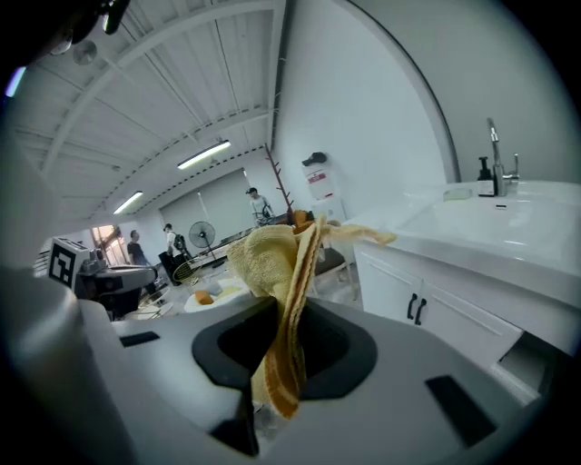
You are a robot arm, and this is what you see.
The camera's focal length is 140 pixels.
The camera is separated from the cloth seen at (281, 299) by 10 cm.
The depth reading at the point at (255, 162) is 402 cm.
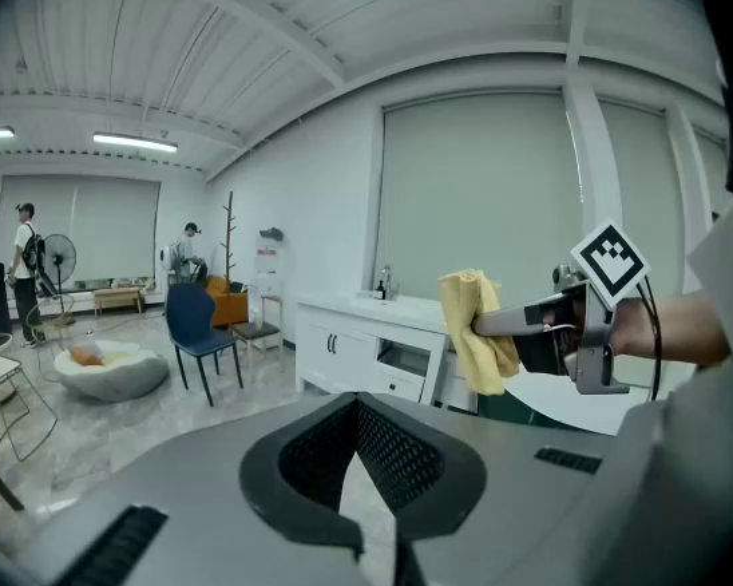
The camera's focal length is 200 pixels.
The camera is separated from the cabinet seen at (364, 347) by 112 cm.
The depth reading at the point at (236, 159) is 284 cm.
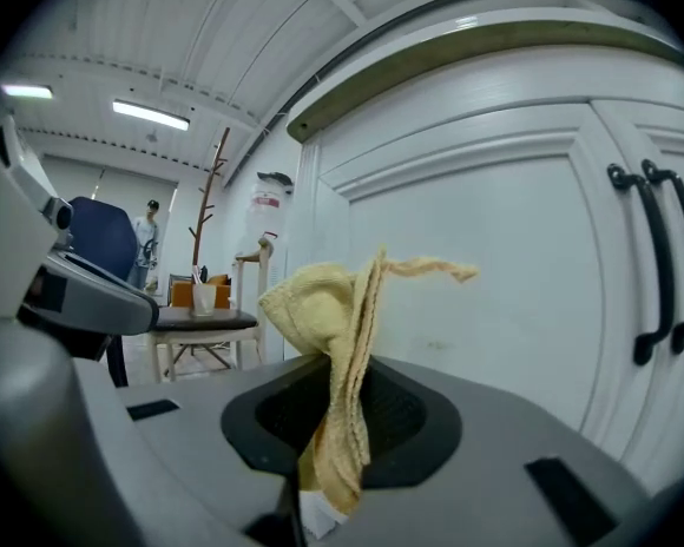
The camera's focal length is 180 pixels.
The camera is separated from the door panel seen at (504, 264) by 9 cm.
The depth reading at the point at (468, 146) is 10 cm.
